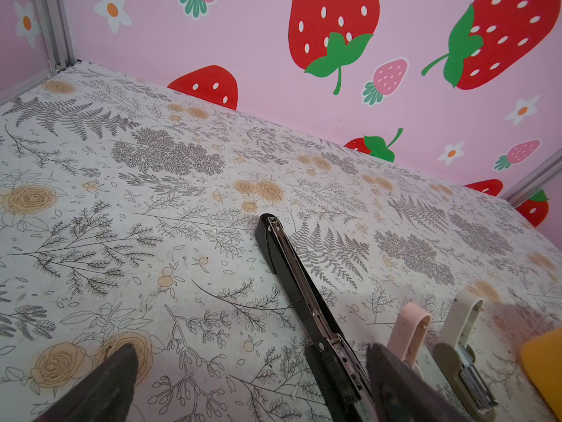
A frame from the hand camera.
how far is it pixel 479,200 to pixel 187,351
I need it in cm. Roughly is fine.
79
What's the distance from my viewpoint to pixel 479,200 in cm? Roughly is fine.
68
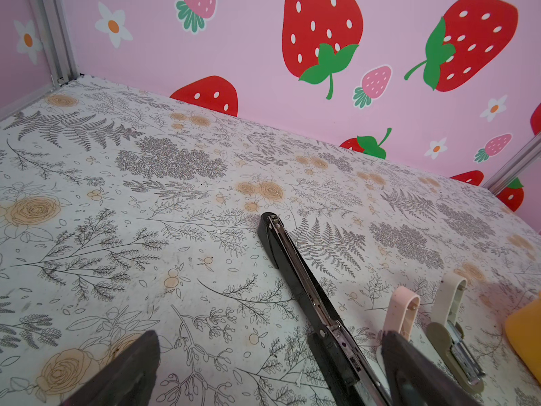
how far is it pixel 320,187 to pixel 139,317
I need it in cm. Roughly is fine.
33
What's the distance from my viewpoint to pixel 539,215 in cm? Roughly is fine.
64
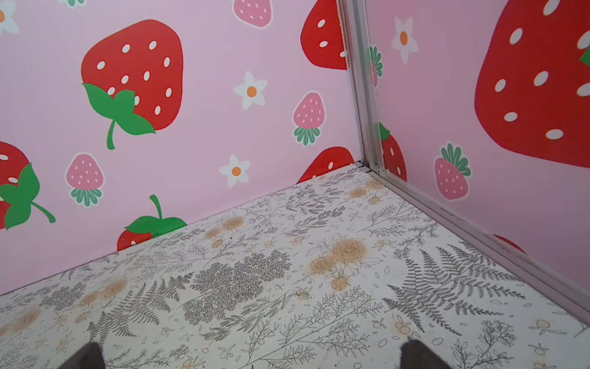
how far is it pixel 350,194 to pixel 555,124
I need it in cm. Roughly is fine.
27
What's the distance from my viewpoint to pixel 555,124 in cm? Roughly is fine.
32
